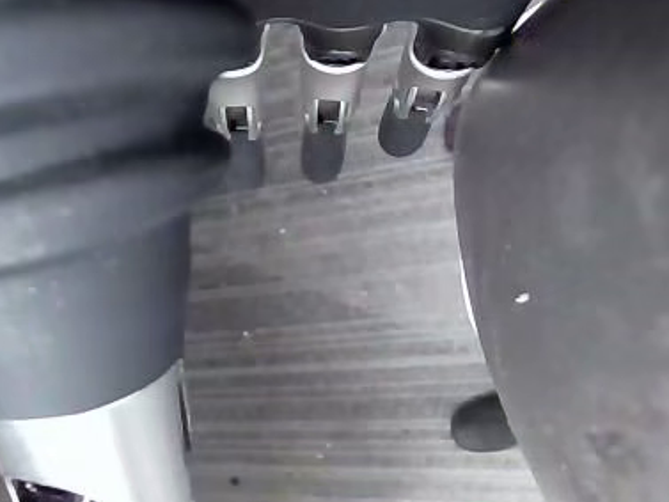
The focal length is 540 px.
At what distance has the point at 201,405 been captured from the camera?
650mm

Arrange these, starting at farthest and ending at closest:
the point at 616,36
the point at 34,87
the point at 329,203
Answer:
the point at 329,203
the point at 616,36
the point at 34,87

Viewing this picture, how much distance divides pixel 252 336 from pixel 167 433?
580 millimetres

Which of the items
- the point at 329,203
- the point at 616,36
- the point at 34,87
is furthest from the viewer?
the point at 329,203

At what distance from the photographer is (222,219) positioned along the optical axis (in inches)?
24.30

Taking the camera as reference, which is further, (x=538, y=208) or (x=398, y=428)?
(x=398, y=428)

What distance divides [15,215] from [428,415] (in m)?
0.607

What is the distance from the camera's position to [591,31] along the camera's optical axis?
7.3cm

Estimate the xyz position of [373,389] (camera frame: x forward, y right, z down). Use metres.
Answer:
(0.611, 0.044, 0.157)

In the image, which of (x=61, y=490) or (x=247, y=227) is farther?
(x=247, y=227)

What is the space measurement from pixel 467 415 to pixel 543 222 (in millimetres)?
566

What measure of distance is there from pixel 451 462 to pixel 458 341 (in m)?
0.138

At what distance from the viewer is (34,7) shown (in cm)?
3.8

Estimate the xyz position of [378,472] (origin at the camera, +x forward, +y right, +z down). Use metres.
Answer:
(0.614, 0.052, 0.257)

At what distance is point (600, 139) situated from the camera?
0.065 m

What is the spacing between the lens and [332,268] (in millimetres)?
605

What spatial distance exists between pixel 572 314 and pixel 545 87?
3.5 cm

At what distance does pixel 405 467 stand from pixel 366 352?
0.463 feet

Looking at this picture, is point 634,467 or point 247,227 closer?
point 634,467

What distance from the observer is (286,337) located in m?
0.622

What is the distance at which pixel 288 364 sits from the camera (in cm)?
62.5

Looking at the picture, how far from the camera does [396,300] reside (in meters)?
0.598

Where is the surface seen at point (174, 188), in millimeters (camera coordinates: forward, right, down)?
(53, -16, -6)
